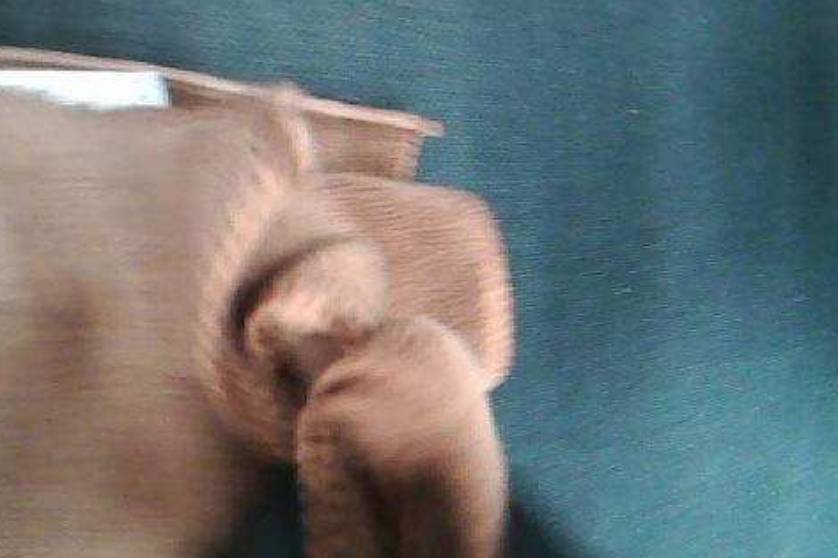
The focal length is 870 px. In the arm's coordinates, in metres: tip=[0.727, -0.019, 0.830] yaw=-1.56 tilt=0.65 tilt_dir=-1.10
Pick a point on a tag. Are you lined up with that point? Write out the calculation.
Tag: at (94, 89)
Going straight down, the gripper lands at: (139, 407)
Offset right in the picture ≈ -0.012 m
Offset up in the picture ≈ 0.067 m
Picture right, in the arm's axes = (cos(yaw), sin(yaw)) = (cos(-1.56), sin(-1.56)) = (0.011, -1.000)
Picture up, in the arm's axes = (-sin(yaw), cos(yaw)) = (1.000, 0.011)
Move = offset right × picture right + offset up × picture up = -0.012 × (0.011, -1.000) + 0.067 × (1.000, 0.011) = (0.067, 0.013) m
Goal = tip + move = (0.727, -0.019) + (0.067, 0.013) = (0.794, -0.006) m
Distance to move = √(0.067² + 0.013²) = 0.068 m
Lined up (within 0.02 m)? 0.068 ≥ 0.02, so no
